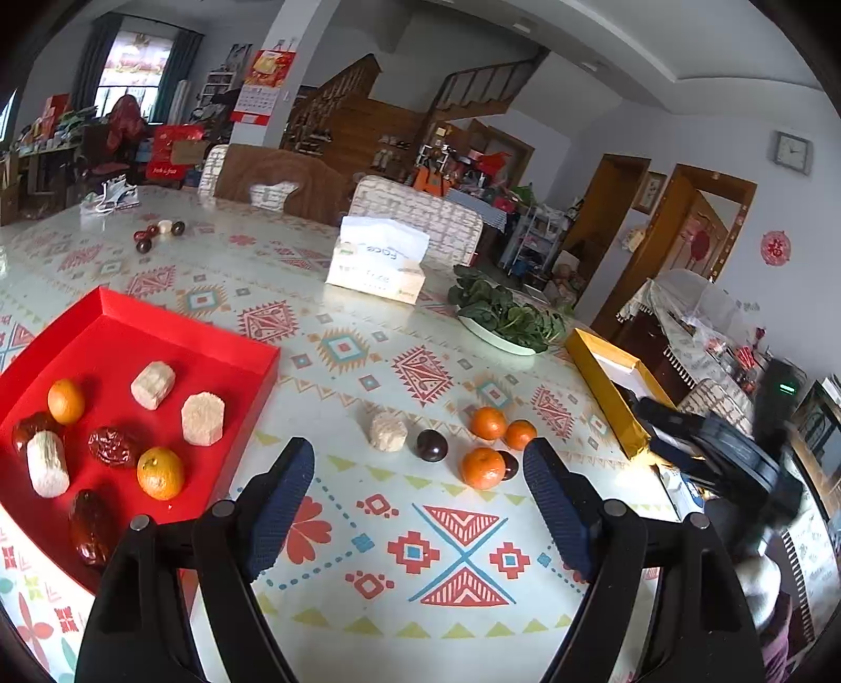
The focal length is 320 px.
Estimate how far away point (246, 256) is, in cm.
42.6
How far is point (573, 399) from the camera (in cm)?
44.5
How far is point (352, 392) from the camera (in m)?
0.29
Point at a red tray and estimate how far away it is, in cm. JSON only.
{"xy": [246, 343], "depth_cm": 24.4}
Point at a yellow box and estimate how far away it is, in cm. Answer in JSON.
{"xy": [609, 399], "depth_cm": 43.7}
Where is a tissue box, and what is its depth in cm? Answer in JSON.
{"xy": [375, 262], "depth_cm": 43.2}
